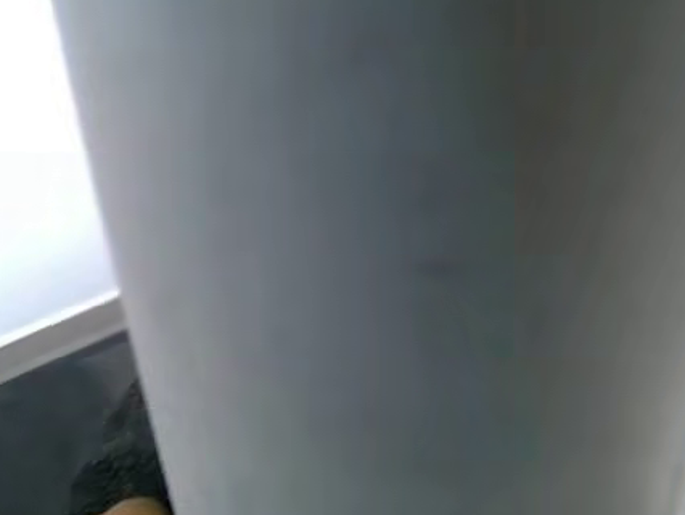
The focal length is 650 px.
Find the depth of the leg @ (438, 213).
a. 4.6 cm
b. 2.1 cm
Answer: a
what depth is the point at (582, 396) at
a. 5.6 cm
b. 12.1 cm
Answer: a
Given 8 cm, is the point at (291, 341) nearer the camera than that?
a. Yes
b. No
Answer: a
